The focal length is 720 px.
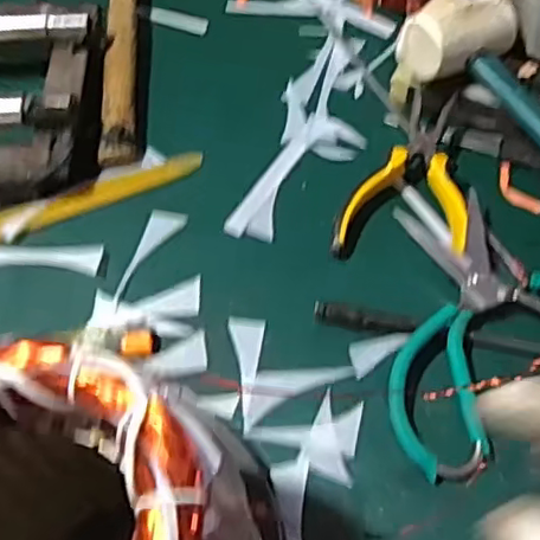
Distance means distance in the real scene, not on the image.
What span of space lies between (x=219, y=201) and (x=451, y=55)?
195 mm

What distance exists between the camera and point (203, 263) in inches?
19.25

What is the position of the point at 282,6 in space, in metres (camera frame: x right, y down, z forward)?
(0.012, -0.241, 0.647)

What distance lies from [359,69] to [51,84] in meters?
0.24

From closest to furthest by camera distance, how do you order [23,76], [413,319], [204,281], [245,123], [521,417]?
1. [521,417]
2. [413,319]
3. [204,281]
4. [245,123]
5. [23,76]

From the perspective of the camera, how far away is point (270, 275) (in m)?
0.48

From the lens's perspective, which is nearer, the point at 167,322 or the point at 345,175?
the point at 167,322

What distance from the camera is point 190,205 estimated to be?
0.52 metres

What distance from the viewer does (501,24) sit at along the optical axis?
1.644ft

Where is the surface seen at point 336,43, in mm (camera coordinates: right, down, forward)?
(58, -196, 609)

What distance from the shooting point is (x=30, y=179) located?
0.50 meters

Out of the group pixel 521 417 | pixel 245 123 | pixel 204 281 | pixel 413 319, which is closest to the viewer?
pixel 521 417

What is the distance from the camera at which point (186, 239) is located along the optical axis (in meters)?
0.50

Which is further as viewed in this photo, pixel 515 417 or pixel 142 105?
pixel 142 105

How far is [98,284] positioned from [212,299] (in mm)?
76

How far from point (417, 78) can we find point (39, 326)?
31.4cm

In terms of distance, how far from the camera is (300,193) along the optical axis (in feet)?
1.69

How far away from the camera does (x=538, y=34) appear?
52.1 cm

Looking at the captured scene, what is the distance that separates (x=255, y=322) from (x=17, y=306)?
15.5 centimetres

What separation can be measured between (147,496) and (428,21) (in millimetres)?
395

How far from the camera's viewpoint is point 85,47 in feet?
1.89

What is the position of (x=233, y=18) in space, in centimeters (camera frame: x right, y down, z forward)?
(-3.2, -22.7, 64.1)

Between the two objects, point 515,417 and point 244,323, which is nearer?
point 515,417
